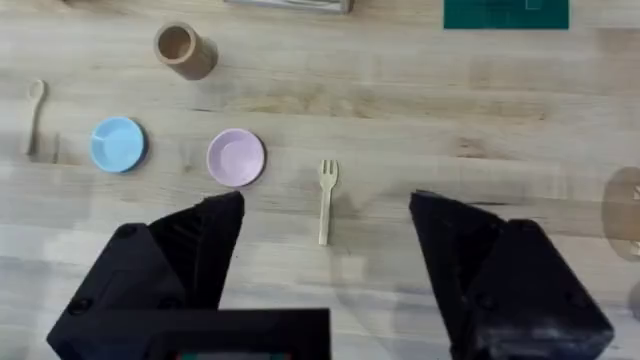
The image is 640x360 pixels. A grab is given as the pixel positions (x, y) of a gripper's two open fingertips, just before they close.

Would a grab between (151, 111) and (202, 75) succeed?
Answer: No

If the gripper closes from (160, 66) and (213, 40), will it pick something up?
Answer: Yes

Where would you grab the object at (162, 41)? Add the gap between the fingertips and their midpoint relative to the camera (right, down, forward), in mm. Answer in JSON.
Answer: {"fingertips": [[166, 75], [206, 32]], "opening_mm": 80, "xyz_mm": [-187, -164, 496]}

